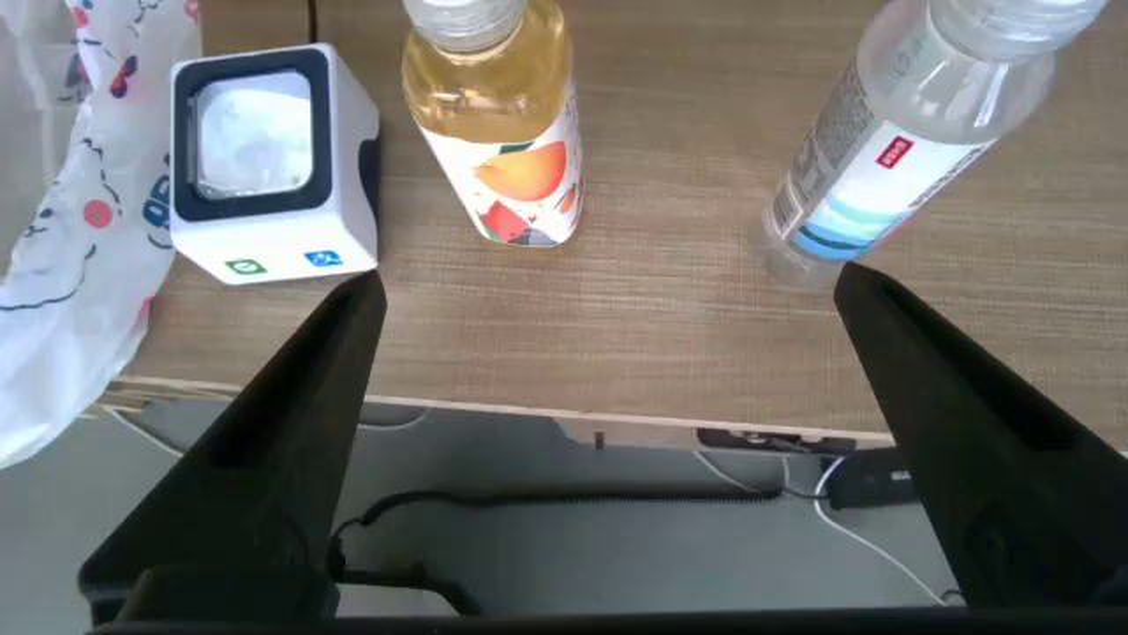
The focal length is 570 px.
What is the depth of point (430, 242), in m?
0.340
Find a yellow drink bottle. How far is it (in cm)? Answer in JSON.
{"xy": [503, 122], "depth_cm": 21.0}
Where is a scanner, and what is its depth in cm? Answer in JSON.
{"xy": [265, 159], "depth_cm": 29.7}
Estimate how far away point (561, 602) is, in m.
0.933
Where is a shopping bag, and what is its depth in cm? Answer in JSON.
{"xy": [73, 265], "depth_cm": 27.4}
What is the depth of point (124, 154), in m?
0.296
